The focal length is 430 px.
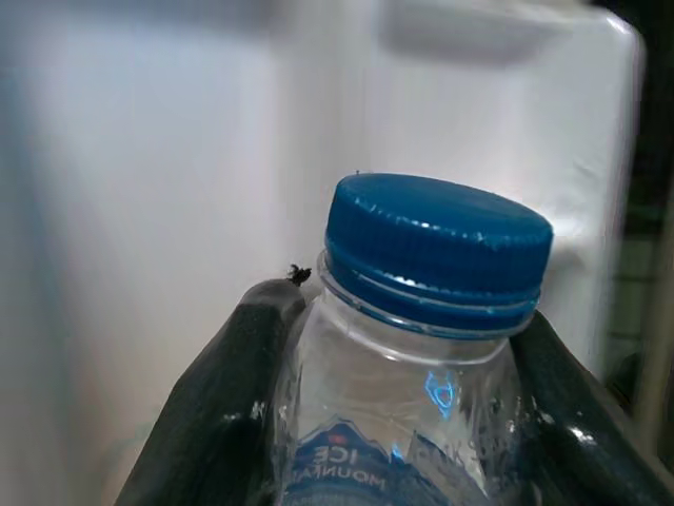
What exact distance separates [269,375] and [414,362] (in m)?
0.022

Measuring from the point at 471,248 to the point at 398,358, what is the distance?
0.066 feet

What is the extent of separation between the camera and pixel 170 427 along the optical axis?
0.060 metres

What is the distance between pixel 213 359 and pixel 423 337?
0.106 feet

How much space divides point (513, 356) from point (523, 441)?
0.012 m

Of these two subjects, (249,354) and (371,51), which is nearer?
(249,354)

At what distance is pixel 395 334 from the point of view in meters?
0.063

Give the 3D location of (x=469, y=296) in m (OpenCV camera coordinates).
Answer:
(0.017, 0.006, 0.058)

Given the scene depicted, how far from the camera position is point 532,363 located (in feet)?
0.208

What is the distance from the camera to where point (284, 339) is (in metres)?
0.071

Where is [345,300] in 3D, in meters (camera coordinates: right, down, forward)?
(0.000, 0.008, 0.065)

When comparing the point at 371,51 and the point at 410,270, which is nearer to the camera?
the point at 410,270

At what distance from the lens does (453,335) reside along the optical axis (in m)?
0.061

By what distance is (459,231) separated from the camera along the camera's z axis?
2.19 inches

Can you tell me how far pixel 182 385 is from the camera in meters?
0.065

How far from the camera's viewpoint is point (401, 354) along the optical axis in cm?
6.3

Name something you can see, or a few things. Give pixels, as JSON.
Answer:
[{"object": "clear water bottle", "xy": [420, 423]}]
